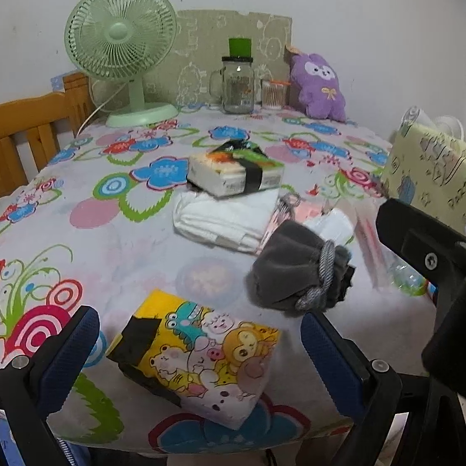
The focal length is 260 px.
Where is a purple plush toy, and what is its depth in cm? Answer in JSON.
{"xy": [321, 98], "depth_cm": 51.1}
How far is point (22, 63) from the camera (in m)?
0.483
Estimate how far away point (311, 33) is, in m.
0.507
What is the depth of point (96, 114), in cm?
62.5
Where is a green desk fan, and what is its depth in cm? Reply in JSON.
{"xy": [120, 31], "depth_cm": 33.1}
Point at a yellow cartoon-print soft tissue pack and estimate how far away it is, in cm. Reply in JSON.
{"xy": [206, 360], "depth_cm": 10.4}
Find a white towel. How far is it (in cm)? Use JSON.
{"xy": [234, 222], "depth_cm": 18.6}
